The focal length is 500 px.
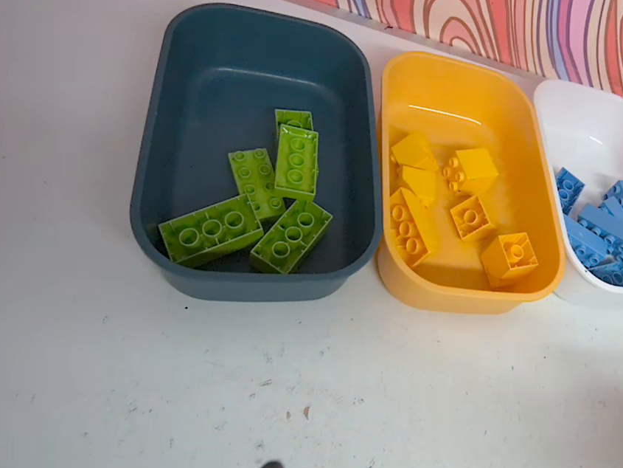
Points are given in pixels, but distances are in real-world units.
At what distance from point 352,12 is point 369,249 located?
36.3cm

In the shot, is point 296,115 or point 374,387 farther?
point 296,115

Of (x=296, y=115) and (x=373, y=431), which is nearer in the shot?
(x=373, y=431)

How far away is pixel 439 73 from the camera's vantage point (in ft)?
1.617

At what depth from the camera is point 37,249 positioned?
0.416 m

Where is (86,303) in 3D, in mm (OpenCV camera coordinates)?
(-143, 43, 402)

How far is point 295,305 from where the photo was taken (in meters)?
0.417

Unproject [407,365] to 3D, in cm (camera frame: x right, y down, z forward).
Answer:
(8.0, 10.0, 40.1)

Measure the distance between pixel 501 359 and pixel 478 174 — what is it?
0.542 ft

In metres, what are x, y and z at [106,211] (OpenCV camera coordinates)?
(-0.144, -0.017, 0.435)

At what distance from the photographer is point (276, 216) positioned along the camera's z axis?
439mm

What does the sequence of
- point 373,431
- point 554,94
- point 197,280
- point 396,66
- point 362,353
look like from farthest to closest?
1. point 554,94
2. point 396,66
3. point 362,353
4. point 373,431
5. point 197,280

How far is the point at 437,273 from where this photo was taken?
0.438 meters

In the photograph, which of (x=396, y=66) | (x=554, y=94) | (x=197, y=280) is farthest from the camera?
(x=554, y=94)

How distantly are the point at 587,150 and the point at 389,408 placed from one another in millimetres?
387

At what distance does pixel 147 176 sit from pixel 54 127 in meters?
0.127

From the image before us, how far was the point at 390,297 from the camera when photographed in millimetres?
428

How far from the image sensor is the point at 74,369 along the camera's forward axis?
0.382m

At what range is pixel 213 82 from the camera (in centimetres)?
50.1

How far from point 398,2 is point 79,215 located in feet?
1.311

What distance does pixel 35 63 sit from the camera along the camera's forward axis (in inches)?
19.23

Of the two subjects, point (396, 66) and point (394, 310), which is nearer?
point (394, 310)

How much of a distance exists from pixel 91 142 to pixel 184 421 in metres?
0.223
